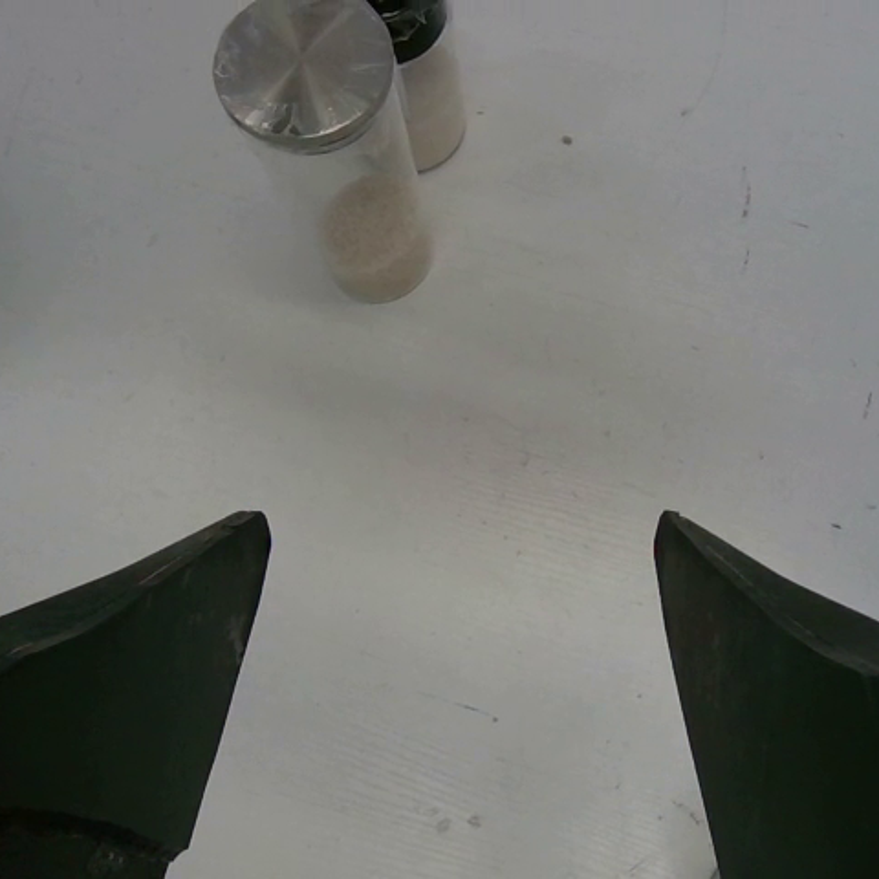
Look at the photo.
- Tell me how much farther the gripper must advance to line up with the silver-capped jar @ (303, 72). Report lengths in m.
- 0.196m
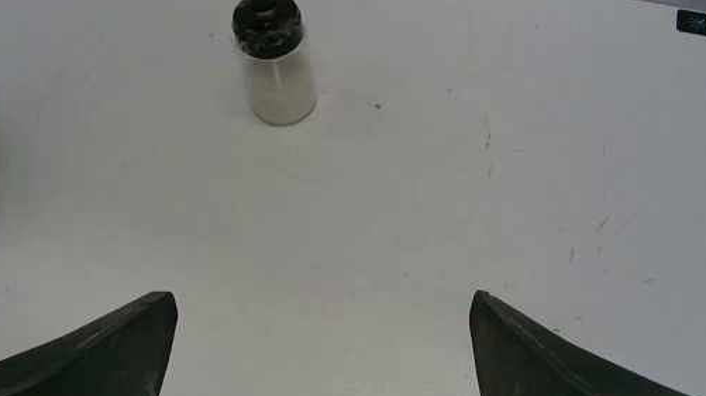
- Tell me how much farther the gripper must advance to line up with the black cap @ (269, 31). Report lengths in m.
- 0.333m
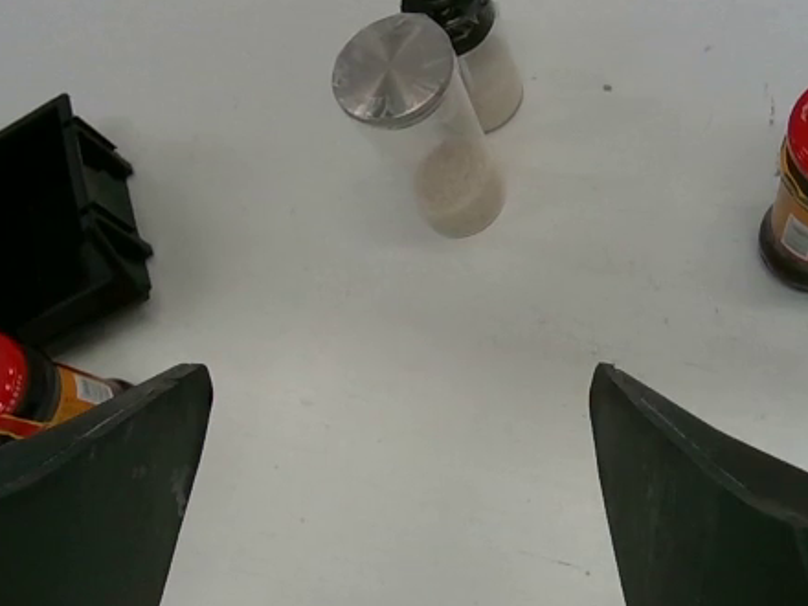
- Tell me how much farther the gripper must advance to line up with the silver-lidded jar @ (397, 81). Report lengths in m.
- 0.249m
